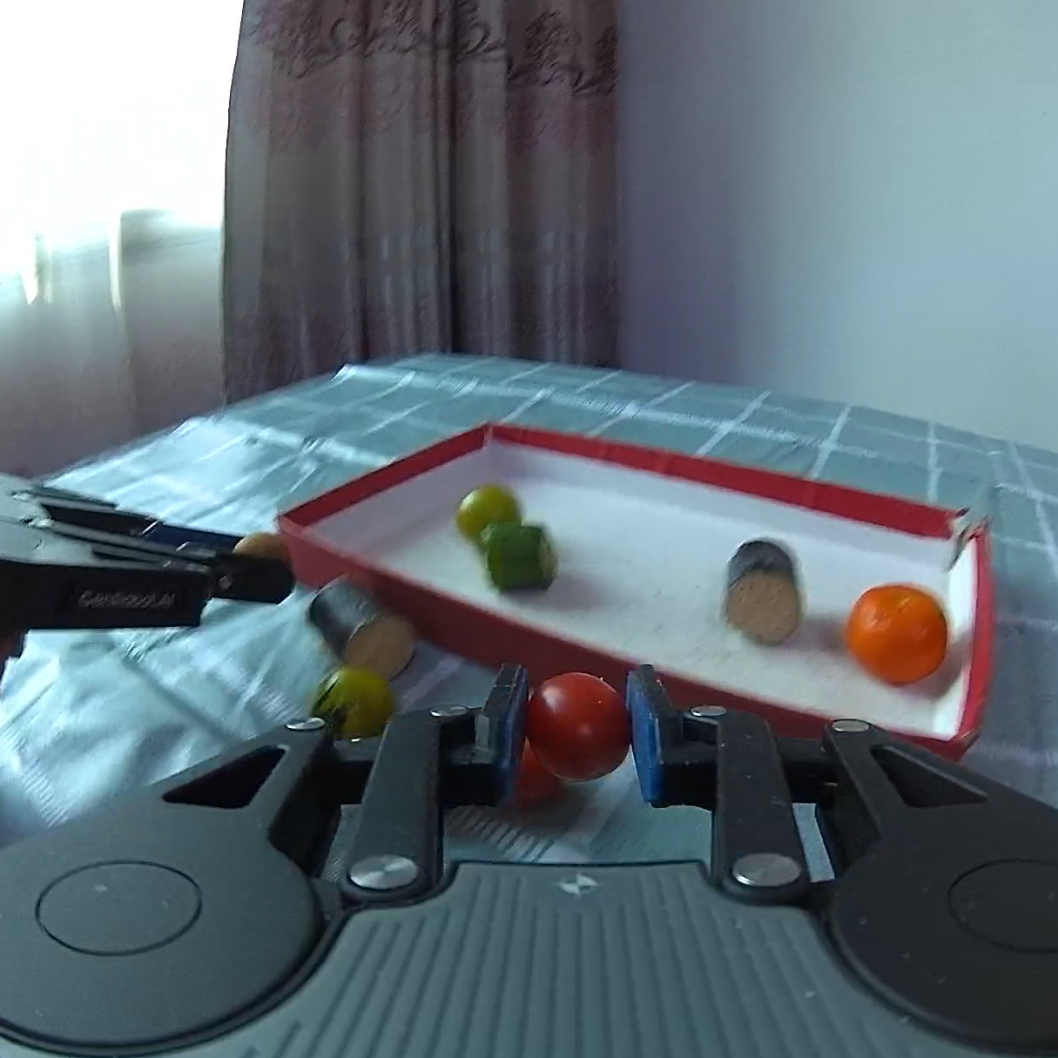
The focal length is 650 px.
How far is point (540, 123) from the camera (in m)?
1.168
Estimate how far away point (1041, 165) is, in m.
0.740
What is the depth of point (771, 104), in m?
1.033
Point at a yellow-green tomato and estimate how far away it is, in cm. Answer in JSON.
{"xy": [353, 700], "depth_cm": 19.7}
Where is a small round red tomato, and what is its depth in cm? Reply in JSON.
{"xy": [578, 726], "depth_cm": 12.4}
